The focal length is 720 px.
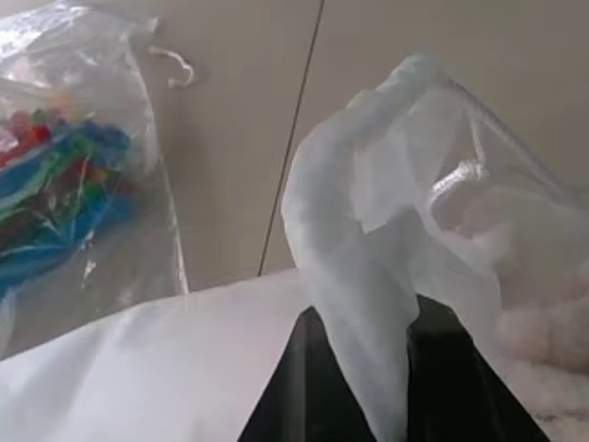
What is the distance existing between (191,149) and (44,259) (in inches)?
3.45

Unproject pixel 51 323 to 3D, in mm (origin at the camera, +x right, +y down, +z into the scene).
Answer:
(-98, 42, 290)

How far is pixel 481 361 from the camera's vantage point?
6.8cm

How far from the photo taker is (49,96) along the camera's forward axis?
405 mm

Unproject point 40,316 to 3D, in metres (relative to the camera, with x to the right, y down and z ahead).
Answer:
(-0.104, 0.039, 0.295)

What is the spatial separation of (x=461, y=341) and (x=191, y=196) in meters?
0.266

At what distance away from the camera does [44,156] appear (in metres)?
0.361

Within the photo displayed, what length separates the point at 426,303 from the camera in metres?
0.076

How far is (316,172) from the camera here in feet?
0.279

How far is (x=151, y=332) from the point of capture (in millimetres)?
243

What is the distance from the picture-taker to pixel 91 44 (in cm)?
46.1

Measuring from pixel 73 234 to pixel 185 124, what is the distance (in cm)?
8.5

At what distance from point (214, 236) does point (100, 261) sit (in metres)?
0.051

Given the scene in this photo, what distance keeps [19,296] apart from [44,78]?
16.1cm

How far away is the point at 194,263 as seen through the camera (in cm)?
29.6

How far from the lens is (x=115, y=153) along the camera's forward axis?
1.200ft

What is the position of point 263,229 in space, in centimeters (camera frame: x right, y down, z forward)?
(-1.3, 0.4, 30.5)

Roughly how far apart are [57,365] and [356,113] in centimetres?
17.1
